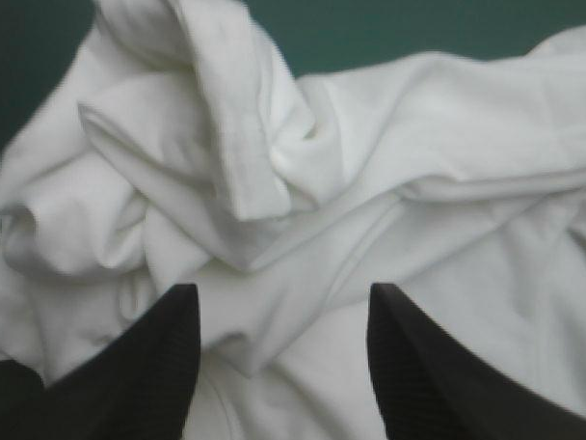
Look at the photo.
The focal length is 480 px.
What's the distance from my viewpoint to point (100, 298) (cm)?
Answer:
19.7 centimeters.
How far away from the viewer does point (394, 253) sit (cm)?
Answer:
23.2 centimeters.
Please tell me the depth of point (442, 338) as seen from the camera. (Unit: cm)
Answer:
9.2 centimeters.
How far from the camera would you say point (79, 344) is (cm)?
Answer:
19.6 centimeters.
